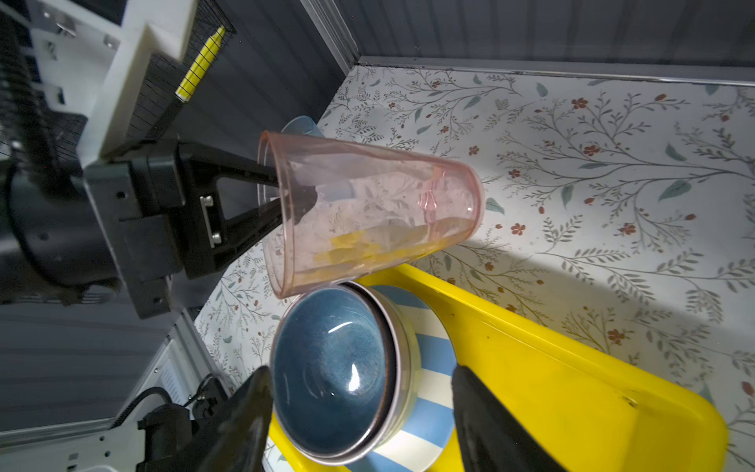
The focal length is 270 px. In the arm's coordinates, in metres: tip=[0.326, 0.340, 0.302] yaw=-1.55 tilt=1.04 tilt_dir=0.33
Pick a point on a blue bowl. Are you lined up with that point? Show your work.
Blue bowl: at (334, 353)
Going straight down, the gripper lands at: (471, 381)
Offset right in the image ≈ -0.136 m
Offset up in the image ≈ 0.030 m
Image right, in the arm's axes = (cos(yaw), sin(yaw)) = (cos(-1.55), sin(-1.55)) = (0.021, -1.000)
Image up, in the arm's axes = (-sin(yaw), cos(yaw)) = (1.000, 0.021)
Move = offset right × image right + offset up × image up = -0.136 × (0.021, -1.000) + 0.030 × (1.000, 0.021) = (0.027, 0.137) m
Goal = tip + move = (0.326, 0.340) + (0.027, 0.137) = (0.353, 0.477) m
Distance to move = √(0.027² + 0.137²) = 0.140 m
Lined up (within 0.02 m)? 0.140 ≥ 0.02, so no
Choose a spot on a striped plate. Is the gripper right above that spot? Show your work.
Striped plate: at (413, 449)
Going straight down, the gripper lands at: (471, 381)
Offset right in the image ≈ -0.065 m
Offset up in the image ≈ -0.059 m
Image right, in the arm's axes = (cos(yaw), sin(yaw)) = (cos(-1.55), sin(-1.55)) = (0.021, -1.000)
Image up, in the arm's axes = (-sin(yaw), cos(yaw)) = (1.000, 0.021)
Move = offset right × image right + offset up × image up = -0.065 × (0.021, -1.000) + (-0.059) × (1.000, 0.021) = (-0.060, 0.064) m
Goal = tip + move = (0.326, 0.340) + (-0.060, 0.064) = (0.266, 0.404) m
Distance to move = √((-0.060)² + 0.064²) = 0.088 m
Lined up (within 0.02 m)? 0.088 ≥ 0.02, so no
